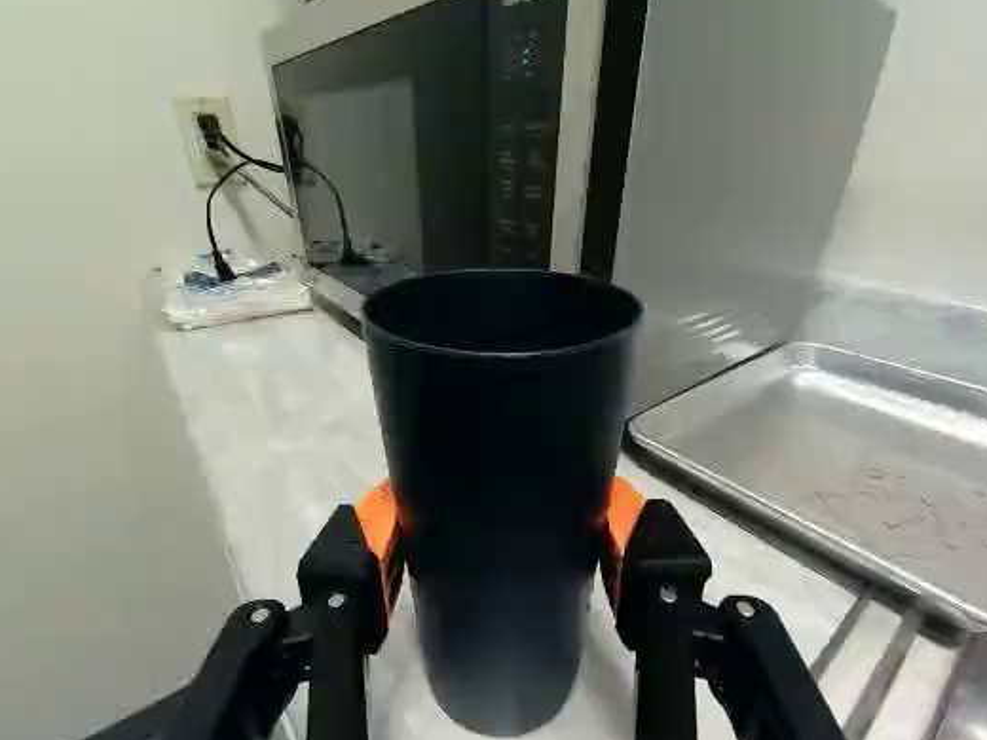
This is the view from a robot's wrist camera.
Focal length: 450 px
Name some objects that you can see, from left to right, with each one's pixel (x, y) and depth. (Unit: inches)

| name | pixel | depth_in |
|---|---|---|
| clear plastic bag | [192, 300] | 23.1 |
| wall power outlet | [205, 171] | 25.5 |
| black power plug | [209, 126] | 24.8 |

